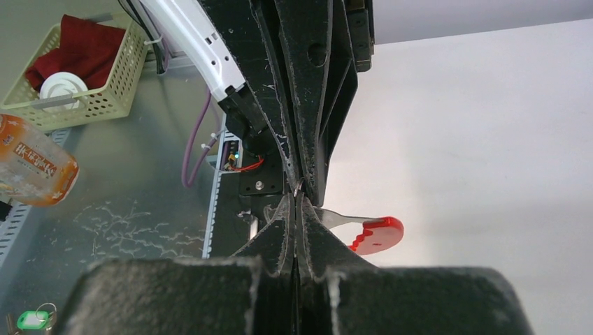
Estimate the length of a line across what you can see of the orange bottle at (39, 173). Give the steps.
Physical span ≈ 12.6 cm
Opposite edges: (39, 130), (39, 205)
Span in the image = 205 - 130 = 75 px
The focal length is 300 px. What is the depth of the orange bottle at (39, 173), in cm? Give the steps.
Distance = focal length × physical span / span in the image = 300 × 12.6 / 75 = 50.4 cm
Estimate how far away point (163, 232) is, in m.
0.47
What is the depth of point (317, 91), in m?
0.13
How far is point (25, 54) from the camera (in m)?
0.78
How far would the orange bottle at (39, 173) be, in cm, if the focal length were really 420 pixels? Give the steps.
Distance = focal length × physical span / span in the image = 420 × 12.6 / 75 = 70.6 cm
